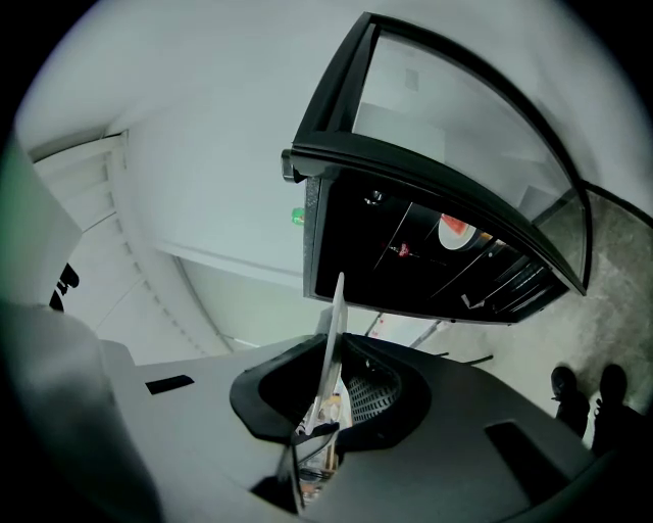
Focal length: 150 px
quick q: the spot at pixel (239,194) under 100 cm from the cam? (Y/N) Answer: Y
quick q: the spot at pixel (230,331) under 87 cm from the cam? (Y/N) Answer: N
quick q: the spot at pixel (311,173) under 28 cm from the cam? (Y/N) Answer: Y
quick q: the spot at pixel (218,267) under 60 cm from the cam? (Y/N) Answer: N
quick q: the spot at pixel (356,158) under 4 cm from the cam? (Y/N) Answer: N
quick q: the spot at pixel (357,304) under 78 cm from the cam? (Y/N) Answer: Y
